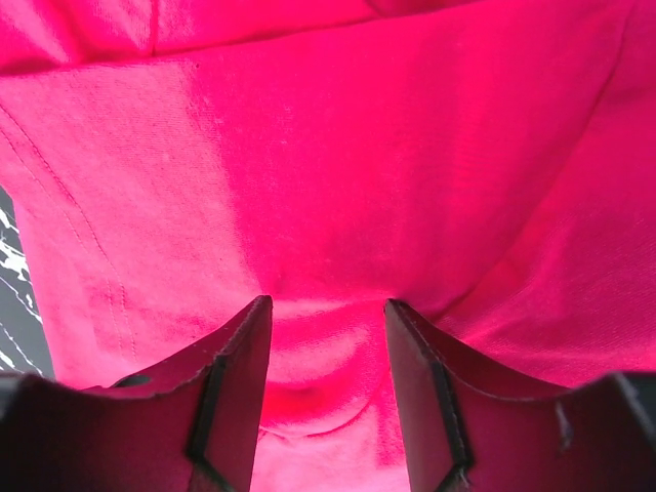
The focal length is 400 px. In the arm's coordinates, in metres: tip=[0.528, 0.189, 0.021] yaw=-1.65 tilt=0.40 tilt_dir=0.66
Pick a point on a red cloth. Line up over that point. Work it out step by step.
Red cloth: pixel (449, 161)
Going straight down, the gripper lands at: (327, 302)
Error right in the image ≈ 0.036 m
Error up in the image ≈ 0.058 m
Image right, in the arm's axes = (cos(yaw), sin(yaw)) = (cos(-1.65), sin(-1.65)) = (-0.079, -0.997)
Image up, in the arm's axes = (-sin(yaw), cos(yaw)) = (0.997, -0.079)
Move = error right · image right + error up · image up = 0.036 · (-0.079, -0.997) + 0.058 · (0.997, -0.079) = (0.055, -0.040) m
Goal = tip + move = (0.528, 0.189) + (0.055, -0.040) = (0.583, 0.149) m
Length of the move = √(0.055² + (-0.040)²) = 0.068 m
Lined up already (within 0.02 m)? 0.068 ≥ 0.02, so no
